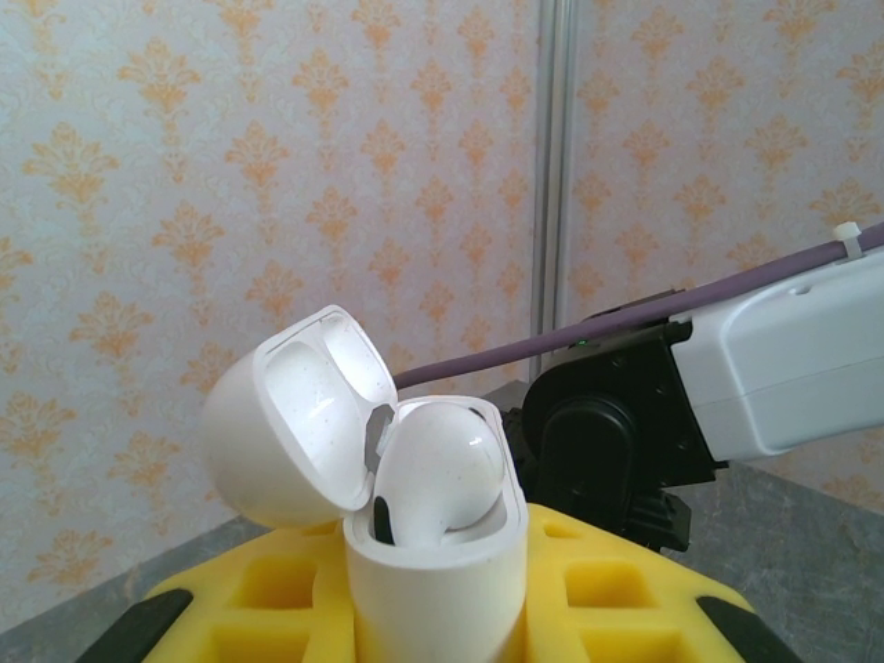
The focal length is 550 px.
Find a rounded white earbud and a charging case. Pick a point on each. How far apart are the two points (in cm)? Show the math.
Rounded white earbud: at (439, 468), depth ≈ 6.0 cm
Charging case: at (301, 415), depth ≈ 5.8 cm
Offset in the image plane ≈ 1.6 cm
Depth offset = 6.0 - 5.8 = 0.2 cm
Total distance = sqrt(offset in the image plane^2 + depth offset^2) = sqrt(1.6^2 + 0.2^2) = 1.6 cm
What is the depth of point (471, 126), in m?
0.649
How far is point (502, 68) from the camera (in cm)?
66.1
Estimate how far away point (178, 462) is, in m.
0.495
